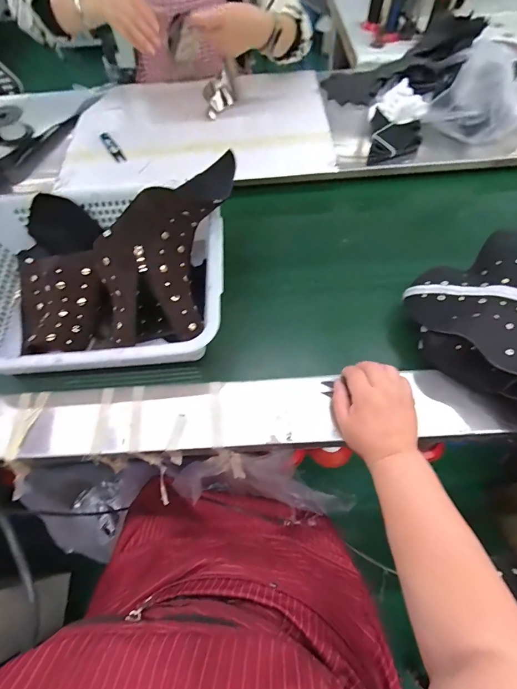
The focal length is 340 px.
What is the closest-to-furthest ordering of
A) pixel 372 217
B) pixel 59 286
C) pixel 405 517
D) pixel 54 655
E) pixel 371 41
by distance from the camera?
pixel 54 655
pixel 405 517
pixel 59 286
pixel 372 217
pixel 371 41

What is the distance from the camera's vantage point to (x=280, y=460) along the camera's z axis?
483 millimetres

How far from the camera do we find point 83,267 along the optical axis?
1.647 ft

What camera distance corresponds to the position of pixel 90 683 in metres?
0.222

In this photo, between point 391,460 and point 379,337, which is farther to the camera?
point 379,337

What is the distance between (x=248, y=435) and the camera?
0.429m

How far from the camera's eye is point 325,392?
447mm

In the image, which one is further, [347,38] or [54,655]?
[347,38]

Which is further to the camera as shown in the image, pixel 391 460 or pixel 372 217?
pixel 372 217

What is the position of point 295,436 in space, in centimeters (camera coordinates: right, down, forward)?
(4.7, 11.7, 42.5)

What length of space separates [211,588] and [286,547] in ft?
0.564

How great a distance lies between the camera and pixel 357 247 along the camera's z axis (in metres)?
0.618

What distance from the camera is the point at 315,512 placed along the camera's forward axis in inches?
22.25

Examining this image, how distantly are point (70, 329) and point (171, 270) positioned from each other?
17.4 centimetres

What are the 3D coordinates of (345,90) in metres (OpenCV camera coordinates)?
(0.199, -0.579, 0.768)

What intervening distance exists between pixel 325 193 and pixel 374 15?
656 mm

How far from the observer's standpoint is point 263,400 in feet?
1.474

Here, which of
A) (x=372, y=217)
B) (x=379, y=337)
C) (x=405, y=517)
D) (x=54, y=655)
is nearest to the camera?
(x=54, y=655)

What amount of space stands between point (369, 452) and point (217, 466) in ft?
0.670

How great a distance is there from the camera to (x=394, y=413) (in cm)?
37.9

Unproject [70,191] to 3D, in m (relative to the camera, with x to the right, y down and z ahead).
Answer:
(-0.379, -0.309, 0.680)

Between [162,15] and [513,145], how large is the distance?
73.1 cm

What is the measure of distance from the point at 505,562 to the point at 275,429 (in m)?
0.390
